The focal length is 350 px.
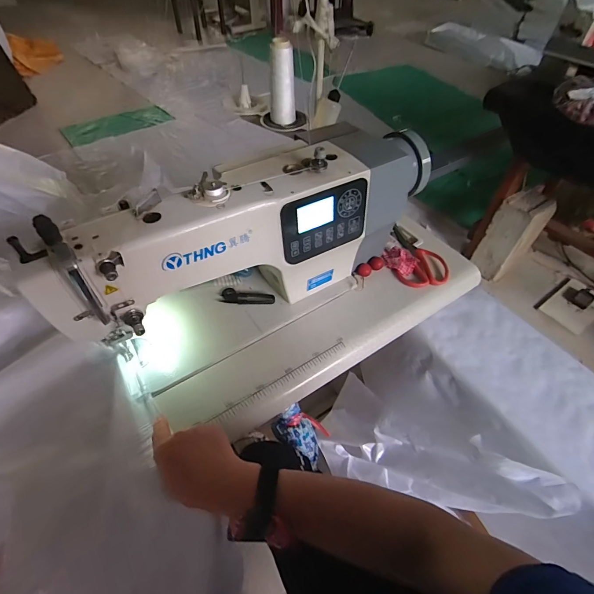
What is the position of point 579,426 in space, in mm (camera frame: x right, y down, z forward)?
(580, 265, 710)

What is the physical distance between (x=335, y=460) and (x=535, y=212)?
1.24 meters

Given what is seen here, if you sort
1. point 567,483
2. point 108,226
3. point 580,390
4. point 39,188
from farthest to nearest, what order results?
point 39,188 > point 580,390 > point 567,483 > point 108,226

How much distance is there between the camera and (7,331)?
576 mm

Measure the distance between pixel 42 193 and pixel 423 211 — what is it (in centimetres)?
191.7

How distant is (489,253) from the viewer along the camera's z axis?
163.0cm

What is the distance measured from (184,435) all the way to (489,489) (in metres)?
0.66

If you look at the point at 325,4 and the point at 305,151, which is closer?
the point at 305,151

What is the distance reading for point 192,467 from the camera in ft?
1.34

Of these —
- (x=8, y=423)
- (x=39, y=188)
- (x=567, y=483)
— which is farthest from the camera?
(x=39, y=188)

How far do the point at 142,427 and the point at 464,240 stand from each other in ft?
5.90

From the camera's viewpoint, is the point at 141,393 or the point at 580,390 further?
the point at 580,390

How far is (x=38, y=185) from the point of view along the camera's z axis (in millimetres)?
1427

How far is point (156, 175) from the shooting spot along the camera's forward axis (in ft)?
4.59

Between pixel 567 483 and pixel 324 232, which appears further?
pixel 567 483

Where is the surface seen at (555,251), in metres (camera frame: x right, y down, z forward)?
(1.327, -0.234, 1.778)

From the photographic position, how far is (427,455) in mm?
823

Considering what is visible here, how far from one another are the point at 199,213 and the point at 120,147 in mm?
2484

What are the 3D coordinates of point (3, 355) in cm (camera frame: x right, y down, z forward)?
(-47.9, 9.6, 56.7)

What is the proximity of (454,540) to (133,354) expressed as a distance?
48.9cm

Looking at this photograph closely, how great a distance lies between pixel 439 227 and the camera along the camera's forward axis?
200.8 cm

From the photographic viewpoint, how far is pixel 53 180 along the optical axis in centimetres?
149.4

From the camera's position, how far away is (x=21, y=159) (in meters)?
1.48
